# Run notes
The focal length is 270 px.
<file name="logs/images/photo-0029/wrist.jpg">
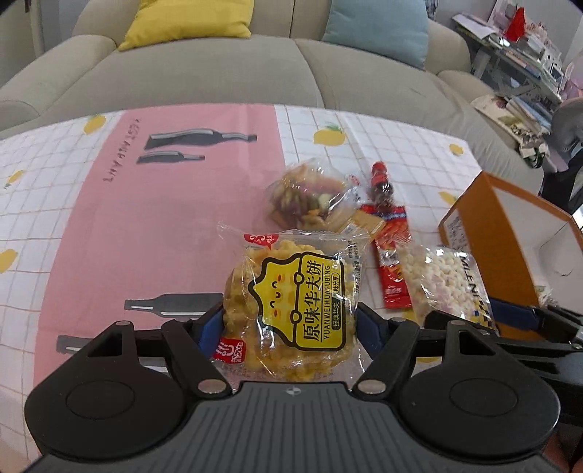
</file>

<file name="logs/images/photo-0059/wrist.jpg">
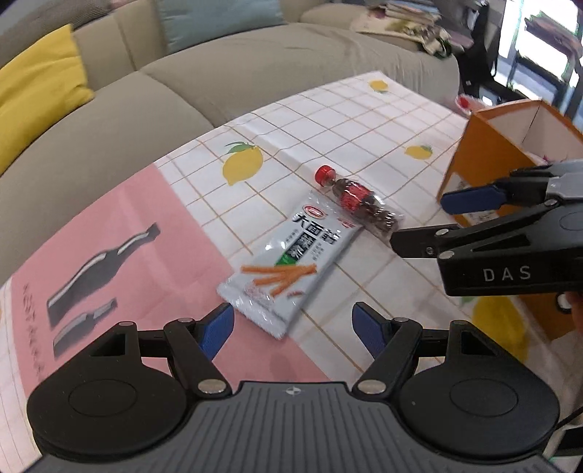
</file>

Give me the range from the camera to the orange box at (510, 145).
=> 6.1 in
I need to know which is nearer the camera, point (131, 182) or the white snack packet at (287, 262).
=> The white snack packet at (287, 262)
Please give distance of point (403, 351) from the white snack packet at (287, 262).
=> 6.0 in
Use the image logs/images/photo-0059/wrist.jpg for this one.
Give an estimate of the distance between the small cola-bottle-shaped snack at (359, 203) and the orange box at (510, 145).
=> 5.8 in
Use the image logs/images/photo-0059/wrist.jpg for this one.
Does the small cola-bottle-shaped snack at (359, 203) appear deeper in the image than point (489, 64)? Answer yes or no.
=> No
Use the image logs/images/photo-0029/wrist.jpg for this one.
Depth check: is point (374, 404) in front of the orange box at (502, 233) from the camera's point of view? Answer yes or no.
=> Yes
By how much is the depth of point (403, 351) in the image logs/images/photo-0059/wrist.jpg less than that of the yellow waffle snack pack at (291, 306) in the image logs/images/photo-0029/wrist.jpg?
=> 2.3 in
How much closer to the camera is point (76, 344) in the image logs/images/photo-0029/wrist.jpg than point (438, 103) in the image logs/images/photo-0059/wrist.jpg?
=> 23.0 in
